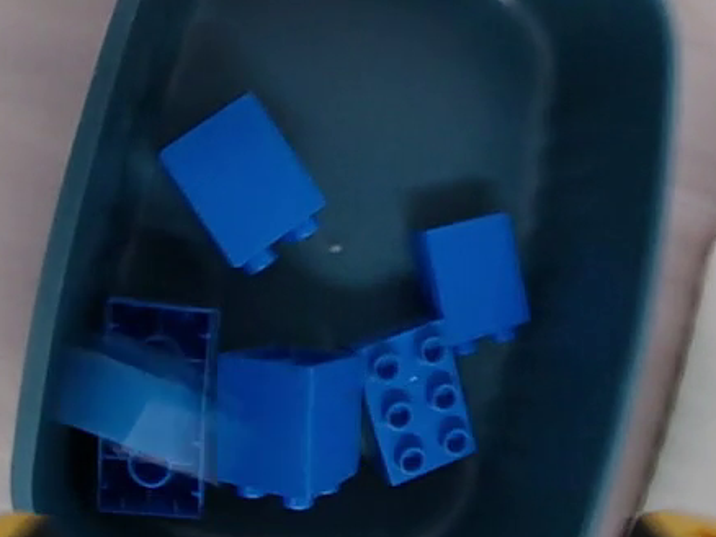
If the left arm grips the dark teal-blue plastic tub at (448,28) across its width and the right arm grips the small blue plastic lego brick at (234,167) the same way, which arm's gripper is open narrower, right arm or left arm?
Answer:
right arm
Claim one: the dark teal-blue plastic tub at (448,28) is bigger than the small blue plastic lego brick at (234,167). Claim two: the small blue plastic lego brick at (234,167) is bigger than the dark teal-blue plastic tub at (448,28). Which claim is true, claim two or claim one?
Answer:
claim one
